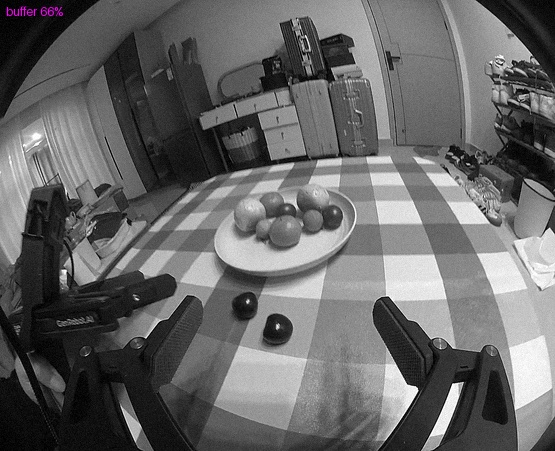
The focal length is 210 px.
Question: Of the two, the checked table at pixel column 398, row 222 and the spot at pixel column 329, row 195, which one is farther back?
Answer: spot at pixel column 329, row 195

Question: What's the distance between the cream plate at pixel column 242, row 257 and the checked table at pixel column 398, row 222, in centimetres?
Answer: 22.0

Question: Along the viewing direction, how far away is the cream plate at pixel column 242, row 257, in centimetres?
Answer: 27.8

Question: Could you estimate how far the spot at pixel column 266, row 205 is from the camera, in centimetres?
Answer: 32.8

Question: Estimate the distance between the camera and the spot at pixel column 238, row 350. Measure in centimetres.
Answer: 17.5

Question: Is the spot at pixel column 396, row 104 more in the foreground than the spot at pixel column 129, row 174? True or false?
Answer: true

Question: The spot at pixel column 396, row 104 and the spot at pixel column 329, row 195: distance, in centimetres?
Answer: 210.5

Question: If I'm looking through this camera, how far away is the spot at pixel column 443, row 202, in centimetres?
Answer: 27.9

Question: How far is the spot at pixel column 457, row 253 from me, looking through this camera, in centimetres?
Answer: 19.7

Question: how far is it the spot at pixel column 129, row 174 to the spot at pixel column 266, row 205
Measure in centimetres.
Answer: 336.4

